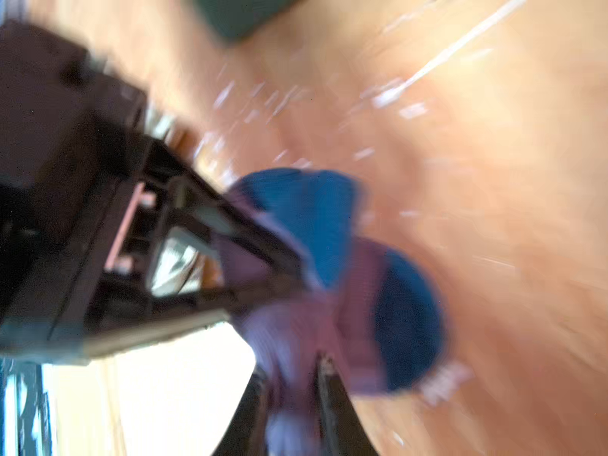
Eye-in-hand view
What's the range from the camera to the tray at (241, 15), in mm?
209 millimetres.

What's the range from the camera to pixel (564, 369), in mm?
137 millimetres.

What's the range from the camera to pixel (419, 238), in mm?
163 millimetres.

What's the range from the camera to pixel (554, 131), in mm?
155 millimetres.

